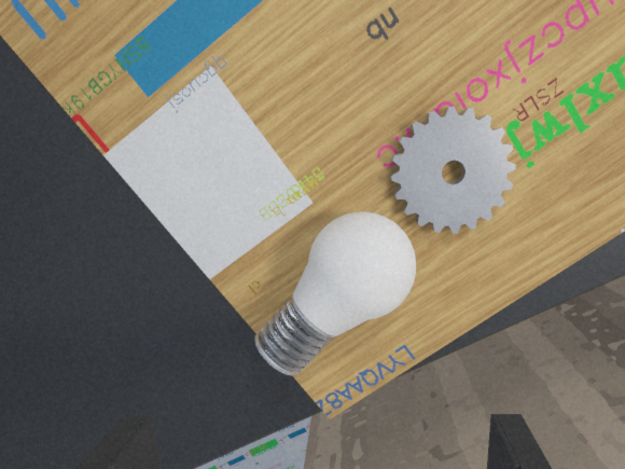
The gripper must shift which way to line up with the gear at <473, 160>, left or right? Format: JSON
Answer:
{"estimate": "right"}
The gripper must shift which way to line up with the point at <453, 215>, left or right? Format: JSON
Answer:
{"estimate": "right"}
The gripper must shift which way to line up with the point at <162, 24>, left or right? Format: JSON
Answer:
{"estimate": "left"}
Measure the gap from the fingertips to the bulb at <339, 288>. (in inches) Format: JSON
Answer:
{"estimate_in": 3.3}
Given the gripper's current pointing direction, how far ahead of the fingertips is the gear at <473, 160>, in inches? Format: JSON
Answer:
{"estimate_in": 4.6}
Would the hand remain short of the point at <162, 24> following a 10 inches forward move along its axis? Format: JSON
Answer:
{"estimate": false}
